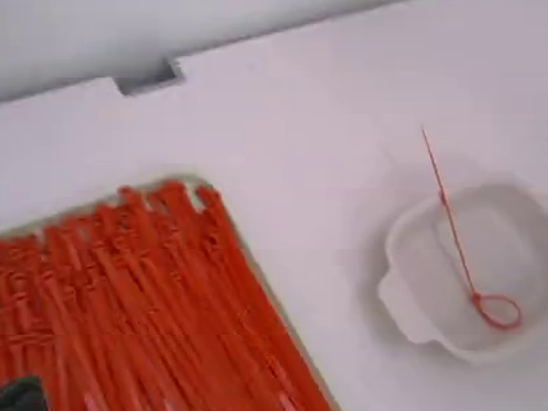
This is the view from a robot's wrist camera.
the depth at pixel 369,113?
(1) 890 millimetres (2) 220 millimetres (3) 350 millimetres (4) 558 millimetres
4
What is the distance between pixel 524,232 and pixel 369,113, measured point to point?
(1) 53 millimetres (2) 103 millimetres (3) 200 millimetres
3
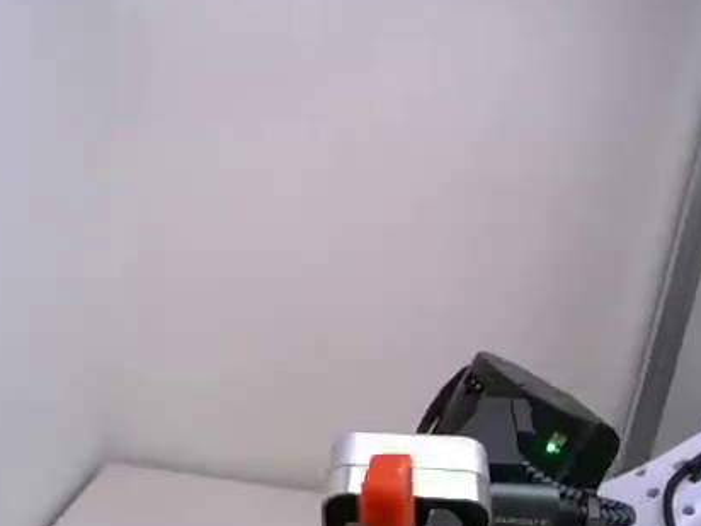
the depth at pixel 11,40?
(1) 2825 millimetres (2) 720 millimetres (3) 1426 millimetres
2
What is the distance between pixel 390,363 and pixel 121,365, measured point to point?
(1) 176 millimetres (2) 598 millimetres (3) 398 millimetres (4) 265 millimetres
3
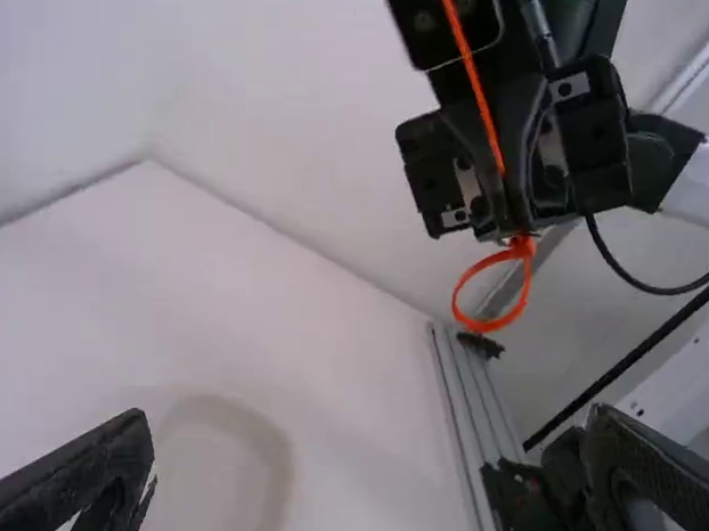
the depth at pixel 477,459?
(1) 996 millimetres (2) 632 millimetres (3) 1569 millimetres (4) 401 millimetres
2
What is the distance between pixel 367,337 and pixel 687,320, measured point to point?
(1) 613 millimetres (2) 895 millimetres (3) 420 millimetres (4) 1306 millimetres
1
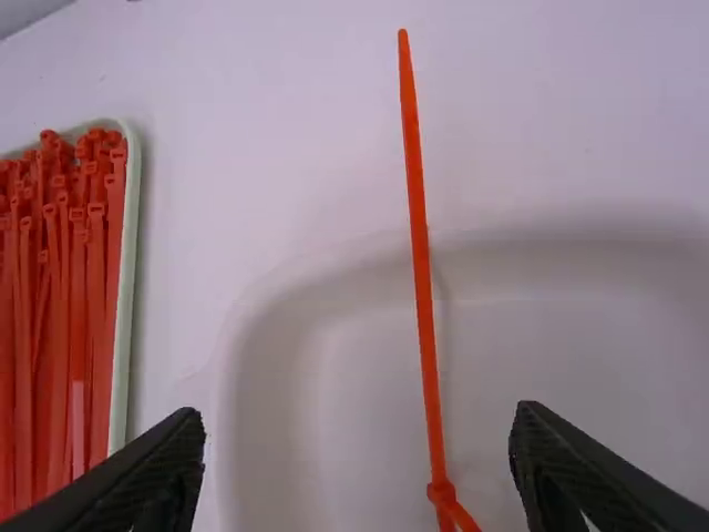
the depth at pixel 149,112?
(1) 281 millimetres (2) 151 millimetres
1
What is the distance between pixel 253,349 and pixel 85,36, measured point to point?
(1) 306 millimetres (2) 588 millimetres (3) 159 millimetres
1
